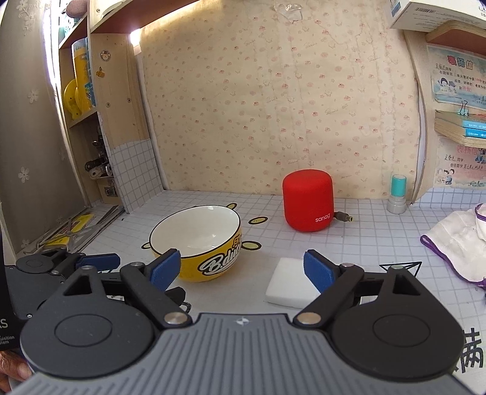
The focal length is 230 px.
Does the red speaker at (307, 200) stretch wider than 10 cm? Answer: No.
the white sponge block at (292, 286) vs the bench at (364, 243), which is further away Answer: bench
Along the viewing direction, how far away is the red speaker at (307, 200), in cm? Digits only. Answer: 30.9
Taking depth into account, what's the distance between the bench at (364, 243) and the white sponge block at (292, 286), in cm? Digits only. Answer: 14.0
